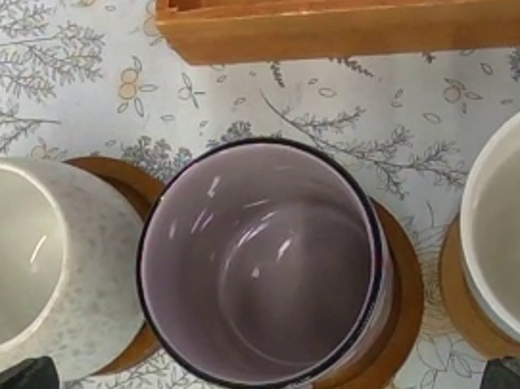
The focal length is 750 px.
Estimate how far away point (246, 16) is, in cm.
32.3
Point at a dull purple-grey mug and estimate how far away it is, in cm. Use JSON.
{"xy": [263, 255], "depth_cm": 34.8}
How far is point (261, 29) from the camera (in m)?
0.333
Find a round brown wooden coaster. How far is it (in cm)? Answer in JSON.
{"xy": [367, 380], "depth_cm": 33.1}
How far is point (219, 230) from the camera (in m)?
0.326
